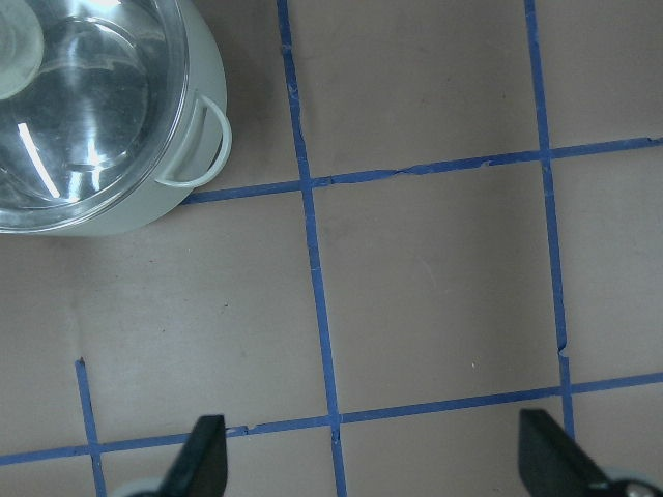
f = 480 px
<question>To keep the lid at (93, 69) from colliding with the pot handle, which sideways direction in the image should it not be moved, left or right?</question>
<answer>Right</answer>
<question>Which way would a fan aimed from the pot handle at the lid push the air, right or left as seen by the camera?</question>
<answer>Left</answer>
